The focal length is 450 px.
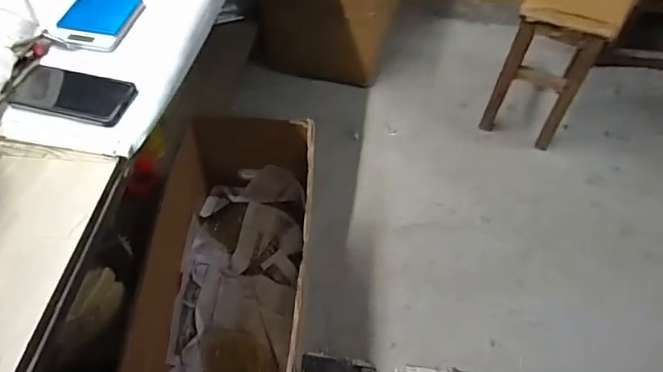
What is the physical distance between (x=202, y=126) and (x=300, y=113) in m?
0.347

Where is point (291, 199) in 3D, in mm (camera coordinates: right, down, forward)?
(-113, 40, 1221)

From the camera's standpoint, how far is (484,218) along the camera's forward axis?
1421mm

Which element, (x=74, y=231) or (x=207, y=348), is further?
(x=207, y=348)

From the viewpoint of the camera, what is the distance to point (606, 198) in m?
1.473

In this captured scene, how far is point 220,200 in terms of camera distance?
45.85 inches

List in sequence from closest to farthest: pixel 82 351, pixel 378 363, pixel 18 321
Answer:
pixel 18 321 → pixel 82 351 → pixel 378 363

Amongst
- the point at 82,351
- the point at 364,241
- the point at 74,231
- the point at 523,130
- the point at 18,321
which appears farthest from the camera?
the point at 523,130

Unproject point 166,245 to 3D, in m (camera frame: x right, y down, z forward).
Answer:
(-0.341, 0.122, 0.892)

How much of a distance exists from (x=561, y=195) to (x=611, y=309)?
342 millimetres

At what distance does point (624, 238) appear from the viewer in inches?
55.32

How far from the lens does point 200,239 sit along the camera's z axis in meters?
1.124

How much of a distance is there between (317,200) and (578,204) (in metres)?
0.746

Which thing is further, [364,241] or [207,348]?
[364,241]

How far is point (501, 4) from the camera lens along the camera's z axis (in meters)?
2.126

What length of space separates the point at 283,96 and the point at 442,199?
2.044 ft

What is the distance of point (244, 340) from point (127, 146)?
56.8 centimetres

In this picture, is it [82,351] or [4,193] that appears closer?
[4,193]

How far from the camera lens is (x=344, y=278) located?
1.251 metres

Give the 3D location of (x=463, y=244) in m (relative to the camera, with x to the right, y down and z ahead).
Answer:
(0.375, 0.175, 1.384)

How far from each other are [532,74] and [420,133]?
41.1 centimetres

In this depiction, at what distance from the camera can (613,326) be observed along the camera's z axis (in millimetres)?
1231

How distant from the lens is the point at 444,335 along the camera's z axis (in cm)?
118.2
